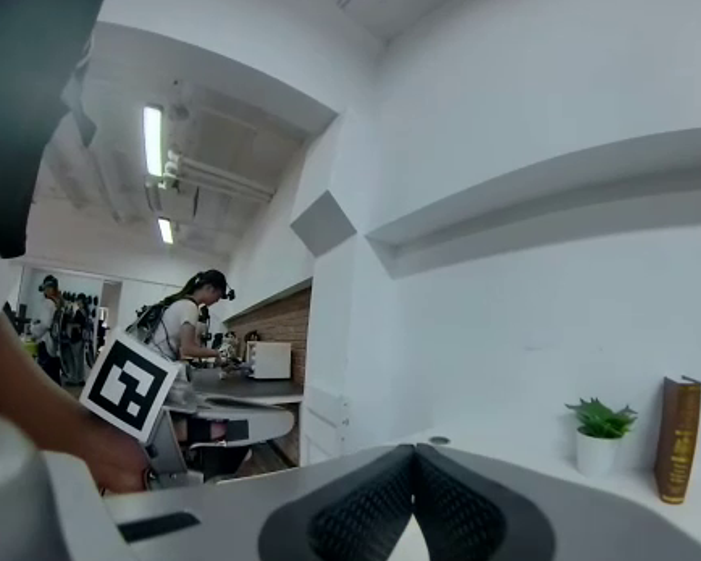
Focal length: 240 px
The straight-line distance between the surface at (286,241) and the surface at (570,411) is 2.129 m.
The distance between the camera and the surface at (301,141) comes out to 2.669 m.
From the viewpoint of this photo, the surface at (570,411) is 0.378 m away.
